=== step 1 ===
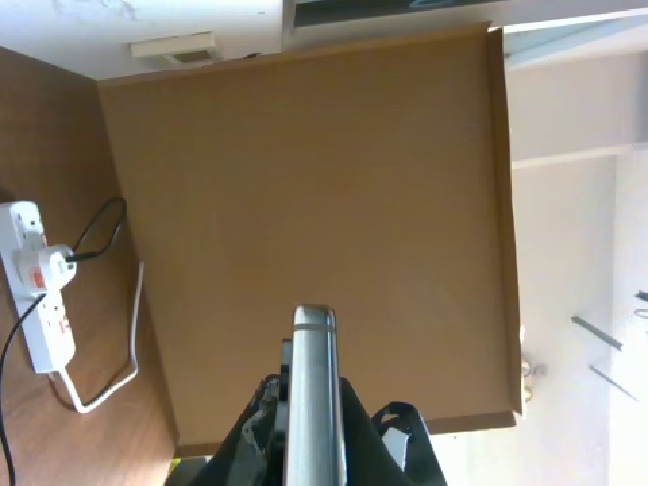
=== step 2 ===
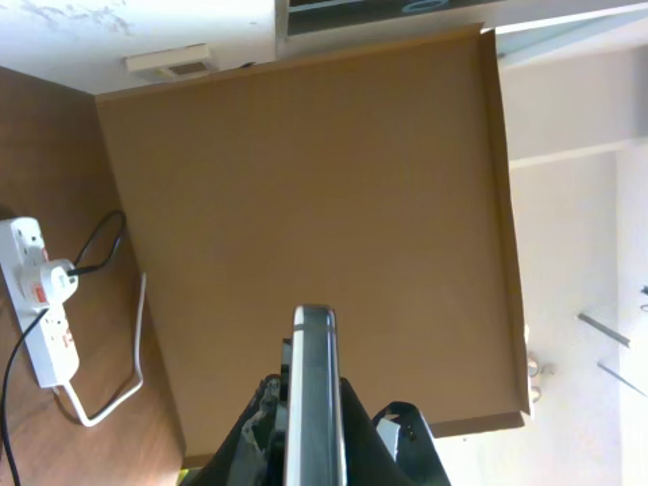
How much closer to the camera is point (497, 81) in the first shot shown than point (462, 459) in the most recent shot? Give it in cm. 212.9 cm
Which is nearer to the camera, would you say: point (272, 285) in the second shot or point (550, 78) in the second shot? point (272, 285) in the second shot
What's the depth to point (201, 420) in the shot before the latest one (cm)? 101.7 cm
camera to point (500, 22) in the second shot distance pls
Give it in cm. 90.0 cm
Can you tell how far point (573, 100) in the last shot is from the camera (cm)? 222.9 cm
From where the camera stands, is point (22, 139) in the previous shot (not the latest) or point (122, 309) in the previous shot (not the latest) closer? point (22, 139) in the previous shot (not the latest)
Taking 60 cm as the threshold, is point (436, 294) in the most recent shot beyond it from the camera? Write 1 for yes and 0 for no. 1
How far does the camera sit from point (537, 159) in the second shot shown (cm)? 232.5 cm
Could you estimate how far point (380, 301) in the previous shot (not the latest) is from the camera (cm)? 96.1 cm
